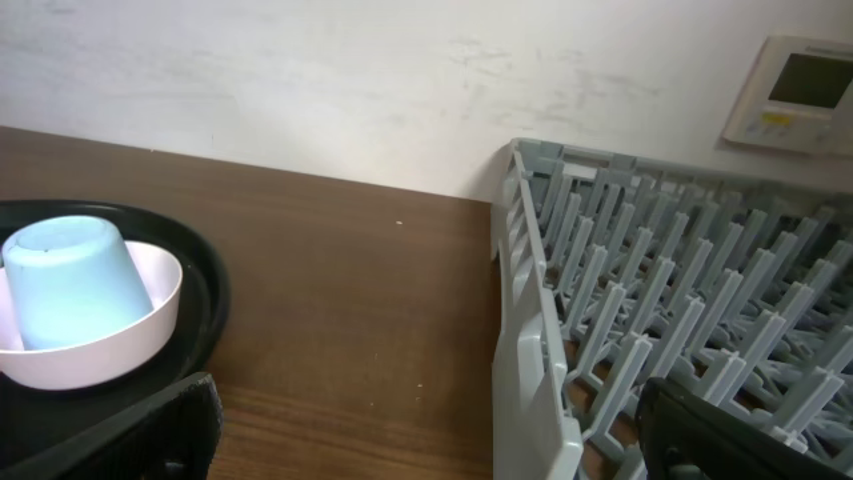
[request] How far are the pincers' tips from the blue cup?
[reply] 26.3 cm
[request] my fingertips and the white bowl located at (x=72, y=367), less than 52 cm apart? Reply YES or NO.
[reply] YES
